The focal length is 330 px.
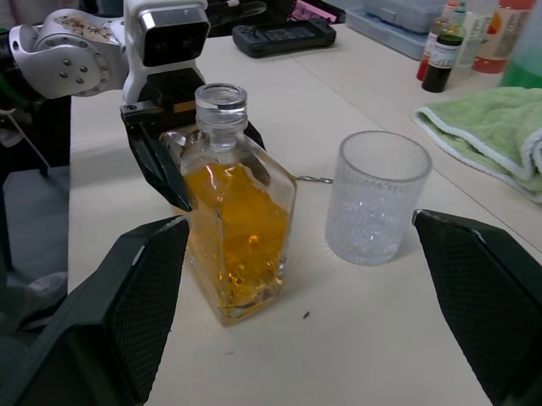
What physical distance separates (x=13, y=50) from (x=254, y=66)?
1.309ft

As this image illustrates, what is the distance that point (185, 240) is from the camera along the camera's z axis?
0.102m

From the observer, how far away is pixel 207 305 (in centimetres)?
25.0

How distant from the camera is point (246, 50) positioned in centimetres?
61.6

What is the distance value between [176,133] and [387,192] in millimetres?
148

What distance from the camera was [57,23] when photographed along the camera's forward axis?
0.251 meters

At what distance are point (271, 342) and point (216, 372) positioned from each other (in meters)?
0.042

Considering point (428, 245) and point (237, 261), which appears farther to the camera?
point (237, 261)

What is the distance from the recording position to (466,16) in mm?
485

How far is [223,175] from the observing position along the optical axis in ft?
0.595

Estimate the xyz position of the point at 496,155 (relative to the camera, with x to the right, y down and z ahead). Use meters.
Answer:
(0.251, -0.050, 0.372)

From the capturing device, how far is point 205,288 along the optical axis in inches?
9.75

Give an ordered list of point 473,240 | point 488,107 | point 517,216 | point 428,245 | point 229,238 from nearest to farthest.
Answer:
1. point 473,240
2. point 428,245
3. point 229,238
4. point 517,216
5. point 488,107

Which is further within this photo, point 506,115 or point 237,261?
point 506,115

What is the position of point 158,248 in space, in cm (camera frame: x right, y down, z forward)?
(-2.7, 1.1, 7.7)

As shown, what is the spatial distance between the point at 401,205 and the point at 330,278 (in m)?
0.083

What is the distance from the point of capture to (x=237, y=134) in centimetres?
18.3

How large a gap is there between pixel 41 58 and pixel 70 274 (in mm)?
166

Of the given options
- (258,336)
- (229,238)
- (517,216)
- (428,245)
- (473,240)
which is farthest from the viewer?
(517,216)

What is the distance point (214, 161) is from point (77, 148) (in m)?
0.285

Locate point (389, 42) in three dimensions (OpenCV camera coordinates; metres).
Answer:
(0.236, -0.321, 0.675)

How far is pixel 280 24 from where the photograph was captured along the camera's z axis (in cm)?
67.4
